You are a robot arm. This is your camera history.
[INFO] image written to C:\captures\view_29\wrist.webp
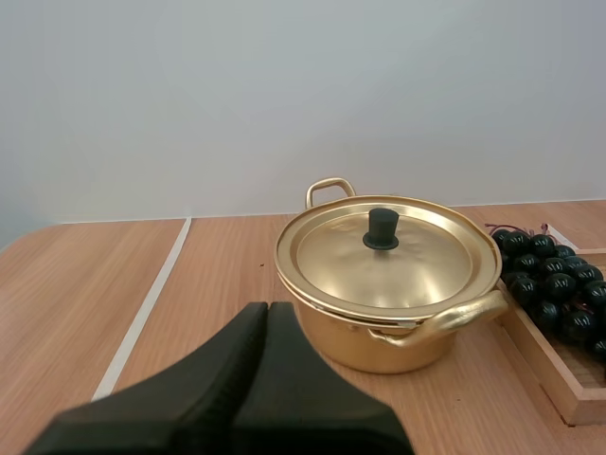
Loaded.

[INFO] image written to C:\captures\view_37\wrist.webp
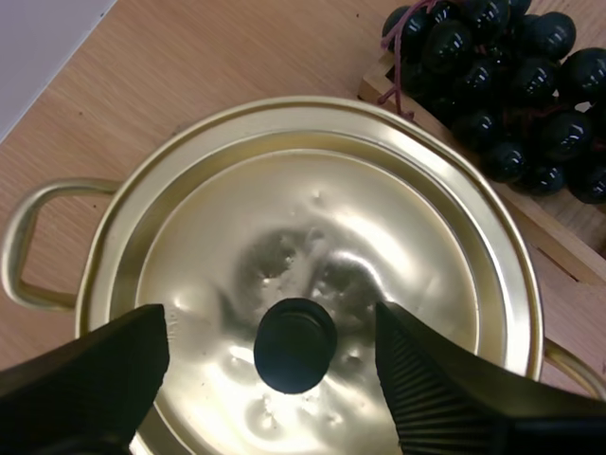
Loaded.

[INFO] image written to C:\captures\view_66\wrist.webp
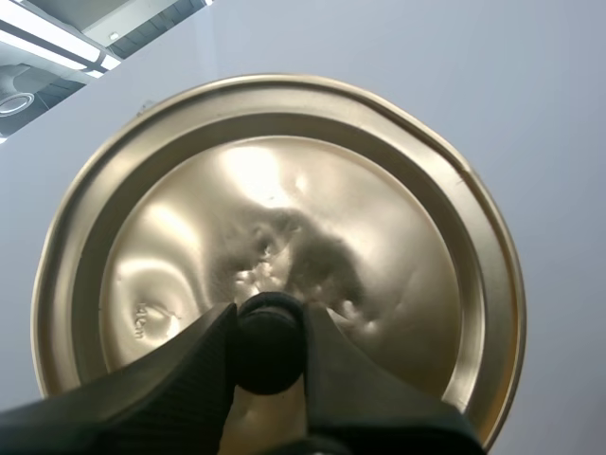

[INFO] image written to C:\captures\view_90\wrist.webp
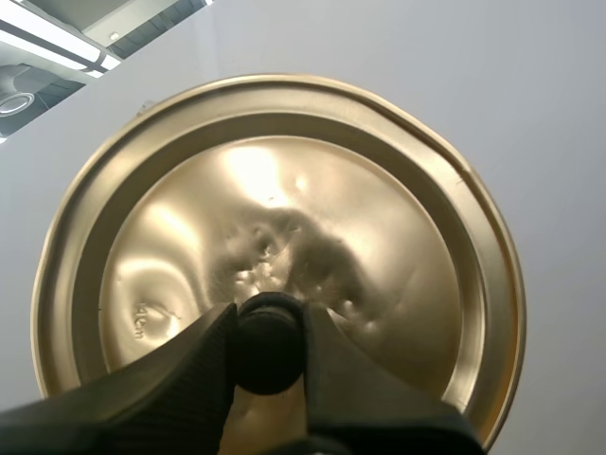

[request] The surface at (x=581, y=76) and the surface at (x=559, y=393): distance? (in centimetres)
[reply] about 28.5 cm
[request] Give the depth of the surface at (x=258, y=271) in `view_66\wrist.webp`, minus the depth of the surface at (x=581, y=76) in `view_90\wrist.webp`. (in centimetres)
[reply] -16.6 cm
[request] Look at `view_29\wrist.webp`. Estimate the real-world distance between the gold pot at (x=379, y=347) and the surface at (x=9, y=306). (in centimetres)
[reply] about 35.1 cm
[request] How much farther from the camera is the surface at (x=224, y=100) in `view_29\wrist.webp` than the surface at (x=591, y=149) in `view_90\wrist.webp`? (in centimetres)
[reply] 9.8 cm
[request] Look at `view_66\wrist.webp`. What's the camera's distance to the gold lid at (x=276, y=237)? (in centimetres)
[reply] about 15.0 cm
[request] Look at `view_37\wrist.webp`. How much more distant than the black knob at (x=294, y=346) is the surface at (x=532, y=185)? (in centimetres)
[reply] about 6.0 cm
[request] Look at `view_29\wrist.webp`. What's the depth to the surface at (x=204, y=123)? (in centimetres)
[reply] about 43.5 cm
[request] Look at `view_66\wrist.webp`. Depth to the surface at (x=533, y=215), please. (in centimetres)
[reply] about 34.1 cm
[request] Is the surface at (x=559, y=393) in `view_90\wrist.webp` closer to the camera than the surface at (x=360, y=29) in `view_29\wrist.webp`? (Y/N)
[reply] Y
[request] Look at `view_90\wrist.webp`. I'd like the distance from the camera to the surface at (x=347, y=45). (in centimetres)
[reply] about 32.3 cm
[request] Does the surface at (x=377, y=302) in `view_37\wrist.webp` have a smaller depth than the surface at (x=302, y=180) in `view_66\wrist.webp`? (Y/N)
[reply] Y
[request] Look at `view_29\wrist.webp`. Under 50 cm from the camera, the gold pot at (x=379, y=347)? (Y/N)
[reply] Y
